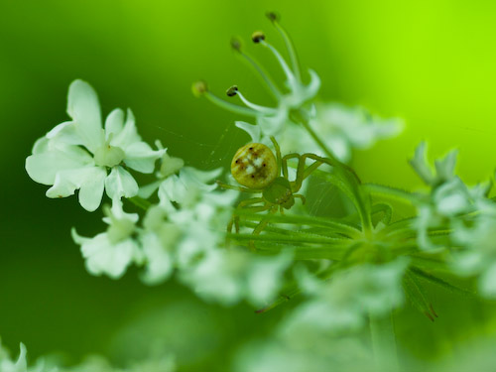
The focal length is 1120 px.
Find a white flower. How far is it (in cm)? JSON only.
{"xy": [90, 152], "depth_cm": 9.8}
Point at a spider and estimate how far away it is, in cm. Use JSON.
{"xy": [268, 180], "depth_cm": 9.4}
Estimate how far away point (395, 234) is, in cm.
9.1
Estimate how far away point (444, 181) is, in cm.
8.2
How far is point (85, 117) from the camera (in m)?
0.10
